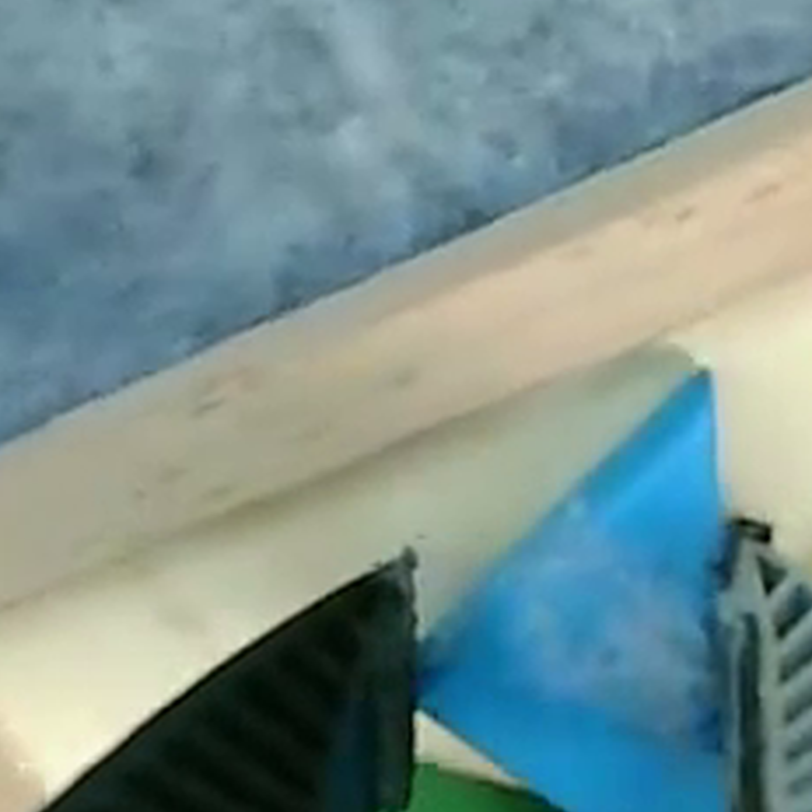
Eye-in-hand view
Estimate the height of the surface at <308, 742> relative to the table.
Roughly 1.0 in

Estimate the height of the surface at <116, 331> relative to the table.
Roughly 0.0 in

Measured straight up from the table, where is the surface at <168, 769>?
Roughly 1.2 in

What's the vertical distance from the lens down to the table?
Roughly 4.1 in

